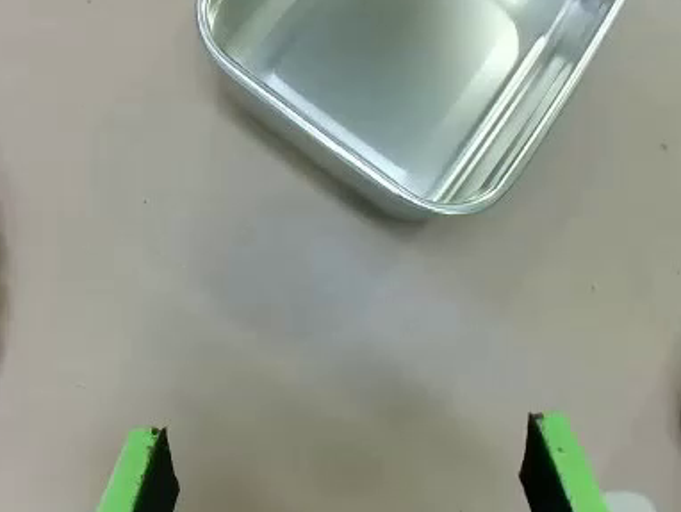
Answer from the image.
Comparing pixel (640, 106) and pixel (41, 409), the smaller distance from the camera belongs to pixel (41, 409).
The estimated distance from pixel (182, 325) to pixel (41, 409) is 6.7 cm.
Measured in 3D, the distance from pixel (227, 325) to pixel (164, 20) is 13.4 cm.
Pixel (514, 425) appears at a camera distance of 26.1 cm.
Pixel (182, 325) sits 24.4 cm from the camera.
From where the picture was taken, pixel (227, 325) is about 24.7 cm away.
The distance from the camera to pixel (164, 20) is 25.9 cm.
